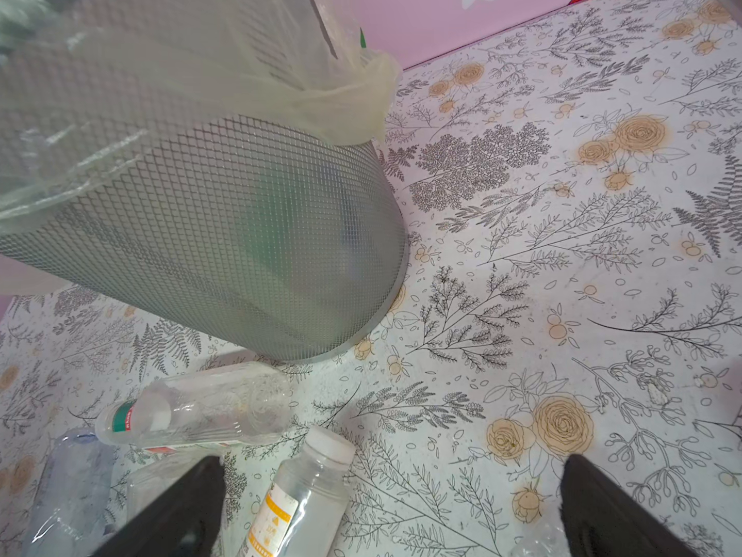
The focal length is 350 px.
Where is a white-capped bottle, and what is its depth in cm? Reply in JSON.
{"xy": [283, 552], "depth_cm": 23.2}
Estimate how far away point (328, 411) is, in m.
0.324
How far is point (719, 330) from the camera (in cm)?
24.4
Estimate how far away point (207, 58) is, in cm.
13.1
